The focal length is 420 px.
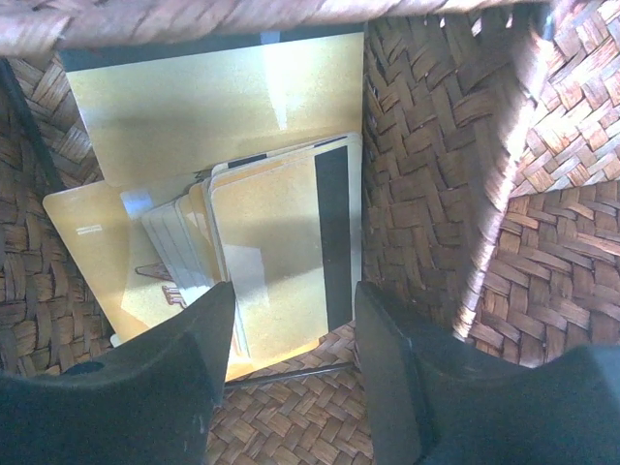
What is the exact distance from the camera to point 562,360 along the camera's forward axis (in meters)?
0.041

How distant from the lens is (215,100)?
12.2cm

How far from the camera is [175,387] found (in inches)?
3.19

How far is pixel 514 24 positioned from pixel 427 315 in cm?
7.3

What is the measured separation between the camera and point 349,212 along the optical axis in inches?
6.04

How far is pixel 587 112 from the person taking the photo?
0.166 metres

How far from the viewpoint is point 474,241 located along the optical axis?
87 mm

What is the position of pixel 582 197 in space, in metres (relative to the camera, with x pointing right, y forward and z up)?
(0.117, 0.181, 0.015)

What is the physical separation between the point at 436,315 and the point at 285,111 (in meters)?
0.075

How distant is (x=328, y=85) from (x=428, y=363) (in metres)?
0.092

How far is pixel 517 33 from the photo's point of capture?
0.219ft

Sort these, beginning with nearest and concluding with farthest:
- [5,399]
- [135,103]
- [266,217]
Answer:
[5,399], [135,103], [266,217]

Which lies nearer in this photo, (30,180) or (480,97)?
(480,97)

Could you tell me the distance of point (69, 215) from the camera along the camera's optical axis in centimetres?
12.8

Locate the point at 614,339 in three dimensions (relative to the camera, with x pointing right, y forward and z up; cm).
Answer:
(8.8, 12.1, -3.1)

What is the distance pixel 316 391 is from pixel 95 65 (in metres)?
0.177

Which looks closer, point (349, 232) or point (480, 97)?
point (480, 97)
